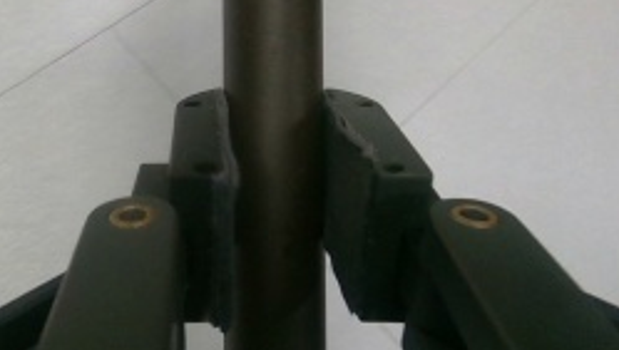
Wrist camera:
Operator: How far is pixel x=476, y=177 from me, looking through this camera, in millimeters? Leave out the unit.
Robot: 204
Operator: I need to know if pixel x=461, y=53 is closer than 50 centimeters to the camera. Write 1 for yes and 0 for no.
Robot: 1
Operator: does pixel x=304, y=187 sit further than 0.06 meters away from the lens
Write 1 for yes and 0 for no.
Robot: 1
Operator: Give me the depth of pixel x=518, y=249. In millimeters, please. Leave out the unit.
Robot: 77
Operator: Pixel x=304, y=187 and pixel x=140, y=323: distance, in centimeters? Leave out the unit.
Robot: 4.9
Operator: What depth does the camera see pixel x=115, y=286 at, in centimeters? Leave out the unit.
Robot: 6.3
